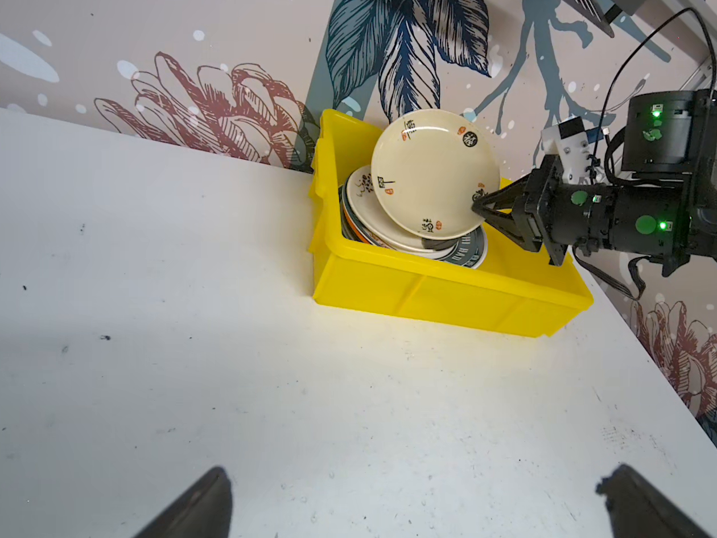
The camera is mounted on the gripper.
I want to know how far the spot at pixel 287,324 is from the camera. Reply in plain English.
The spot at pixel 287,324 appears at a camera distance of 39.6 centimetres.
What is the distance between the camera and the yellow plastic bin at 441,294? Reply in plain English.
The distance between the camera and the yellow plastic bin at 441,294 comes out to 42.6 centimetres.
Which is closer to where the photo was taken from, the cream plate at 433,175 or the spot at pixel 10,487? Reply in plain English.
Out of the cream plate at 433,175 and the spot at pixel 10,487, closest to the camera is the spot at pixel 10,487.
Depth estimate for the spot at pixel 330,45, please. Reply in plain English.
In this image, the depth of the spot at pixel 330,45 is roughly 48.5 centimetres.
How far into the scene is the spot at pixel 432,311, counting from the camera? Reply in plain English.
The image puts the spot at pixel 432,311 at a depth of 45.4 centimetres.
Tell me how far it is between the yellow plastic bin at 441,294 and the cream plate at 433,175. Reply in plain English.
From the yellow plastic bin at 441,294 to the cream plate at 433,175 it is 13.6 centimetres.
